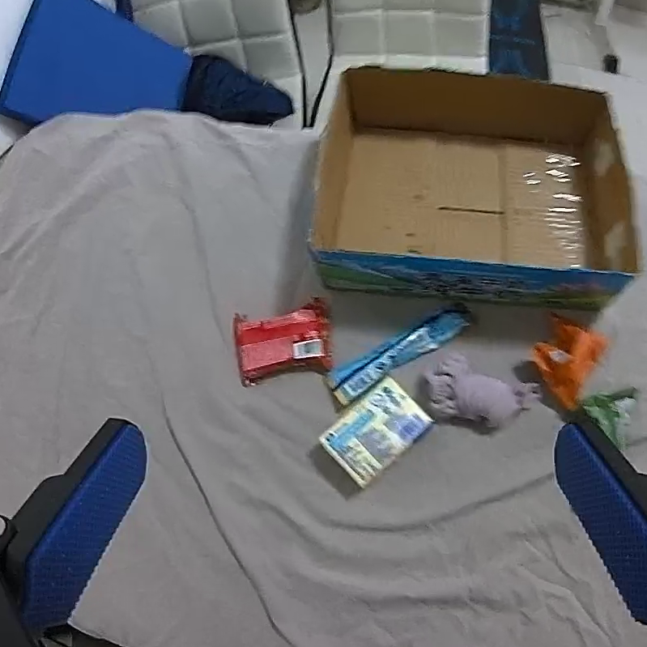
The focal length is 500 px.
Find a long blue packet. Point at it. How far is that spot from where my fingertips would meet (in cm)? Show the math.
Where the fingertips would meet: at (346, 405), depth ≈ 13.1 cm
Long blue packet: at (400, 351), depth ≈ 49.1 cm
Ahead = object depth − fingertip depth = 49.1 − 13.1 = 36.0 cm
Right of the fingertips ≈ 5.3 cm
Down from the fingertips ≈ 4.0 cm
Total distance = √(ahead² + right² + down²) = √(36.0² + 5.3² + 4.0²) = 36.6 cm
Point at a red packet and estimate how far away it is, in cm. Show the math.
Location: (283, 351)
Edges: (235, 350), (328, 333)
Apparent size = √((328 − 235)² + (350 − 333)²) = 95 px
True size ≈ 9.7 cm
Distance = focal length × true size / apparent size = 500 × 9.7 / 95 = 51.1 cm
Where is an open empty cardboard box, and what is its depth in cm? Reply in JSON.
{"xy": [467, 186], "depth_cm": 57.5}
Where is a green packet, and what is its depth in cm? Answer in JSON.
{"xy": [610, 411], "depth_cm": 42.1}
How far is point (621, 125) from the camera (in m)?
1.511
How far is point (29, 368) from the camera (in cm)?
50.4
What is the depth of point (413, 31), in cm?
105.6
